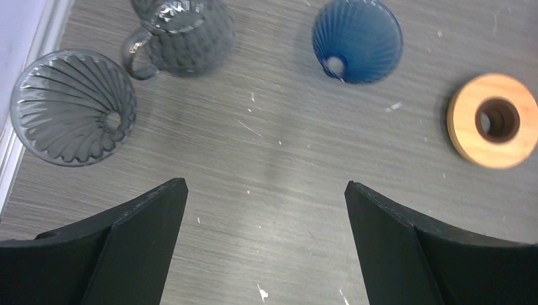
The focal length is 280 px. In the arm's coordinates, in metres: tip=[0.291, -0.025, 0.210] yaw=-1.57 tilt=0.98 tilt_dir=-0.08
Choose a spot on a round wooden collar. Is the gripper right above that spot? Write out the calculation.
Round wooden collar: pixel (493, 95)
Spot straight below the gripper: (250, 184)
Offset right in the image ≈ 0.310 m
Offset up in the image ≈ 0.112 m
Image right, in the arm's axes = (cos(yaw), sin(yaw)) = (cos(-1.57), sin(-1.57)) = (0.001, -1.000)
Image up, in the arm's axes = (-sin(yaw), cos(yaw)) = (1.000, 0.001)
Move = offset right × image right + offset up × image up = 0.310 × (0.001, -1.000) + 0.112 × (1.000, 0.001) = (0.112, -0.310) m
Target = tip + move = (0.291, -0.025) + (0.112, -0.310) = (0.403, -0.335) m
Distance to move = √(0.112² + (-0.310)²) = 0.330 m
Lined up (within 0.02 m)? 0.330 ≥ 0.02, so no
